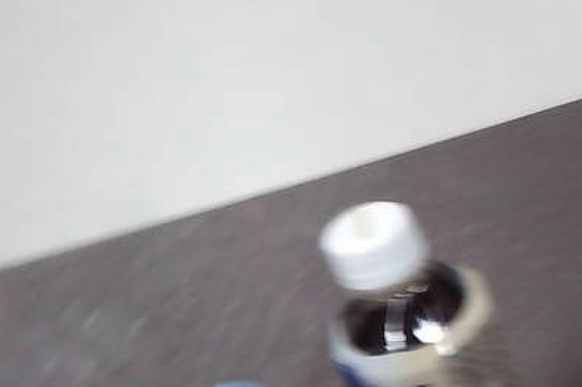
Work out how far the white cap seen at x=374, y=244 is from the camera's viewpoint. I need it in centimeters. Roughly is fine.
23

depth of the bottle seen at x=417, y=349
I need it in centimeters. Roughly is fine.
23

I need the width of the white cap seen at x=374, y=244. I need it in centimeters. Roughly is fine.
3

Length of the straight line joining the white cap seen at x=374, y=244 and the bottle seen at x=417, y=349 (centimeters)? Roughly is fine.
4

